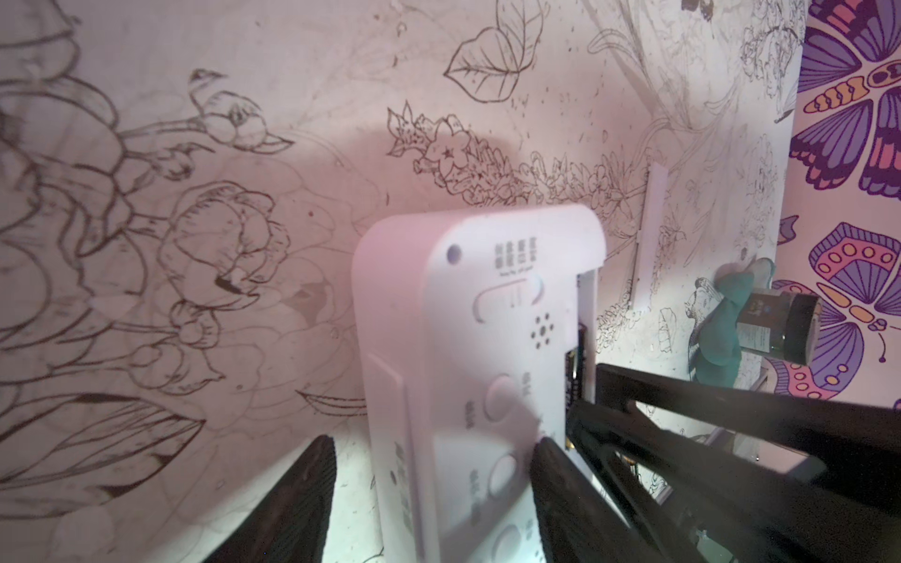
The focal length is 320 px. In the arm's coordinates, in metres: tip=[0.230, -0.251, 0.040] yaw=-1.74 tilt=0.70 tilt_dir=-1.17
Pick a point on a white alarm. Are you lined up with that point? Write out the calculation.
White alarm: pixel (487, 316)
Where the gripper would land if it went straight down: (435, 455)
Offset right in the image: about 0.004 m
Offset up in the image: about 0.042 m
Image right, in the arm's axes = (cos(yaw), sin(yaw)) = (cos(-1.74), sin(-1.74)) = (-0.168, -0.986)
Image up, in the arm's axes = (-sin(yaw), cos(yaw)) = (0.986, -0.168)
Move = offset right * image right + offset up * image up = 0.004 * (-0.168, -0.986) + 0.042 * (0.986, -0.168) = (0.041, -0.011) m
New position = tip + move = (0.230, -0.251) + (0.041, -0.011) = (0.271, -0.262) m
Length of the move = sqrt(0.041^2 + (-0.011)^2) = 0.042 m
Lined up (within 0.02 m)? 0.042 >= 0.02, so no
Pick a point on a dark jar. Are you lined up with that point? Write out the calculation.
Dark jar: pixel (775, 326)
Where the gripper would land if it went straight down: (435, 455)
Offset right in the image: about 0.410 m
Offset up in the image: about -0.022 m (measured parallel to the ground, though from here the point appears above the landing spot)
Image right, in the arm's axes = (cos(yaw), sin(yaw)) = (cos(-1.74), sin(-1.74)) = (-0.168, -0.986)
Image up, in the arm's axes = (-sin(yaw), cos(yaw)) = (0.986, -0.168)
Move = offset right * image right + offset up * image up = 0.410 * (-0.168, -0.986) + (-0.022) * (0.986, -0.168) = (-0.091, -0.401) m
New position = tip + move = (0.230, -0.251) + (-0.091, -0.401) = (0.139, -0.652) m
Length of the move = sqrt((-0.091)^2 + (-0.401)^2) = 0.411 m
Lined up (within 0.02 m)? 0.411 >= 0.02, so no
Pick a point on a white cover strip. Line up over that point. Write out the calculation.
White cover strip: pixel (650, 218)
Where the gripper would land if it went straight down: (435, 455)
Offset right in the image: about 0.199 m
Offset up in the image: about 0.074 m
Image right, in the arm's axes = (cos(yaw), sin(yaw)) = (cos(-1.74), sin(-1.74)) = (-0.168, -0.986)
Image up, in the arm's axes = (-sin(yaw), cos(yaw)) = (0.986, -0.168)
Move = offset right * image right + offset up * image up = 0.199 * (-0.168, -0.986) + 0.074 * (0.986, -0.168) = (0.040, -0.209) m
New position = tip + move = (0.230, -0.251) + (0.040, -0.209) = (0.270, -0.460) m
Length of the move = sqrt(0.040^2 + (-0.209)^2) = 0.213 m
Lined up before moving (within 0.02 m)? 0.213 >= 0.02, so no
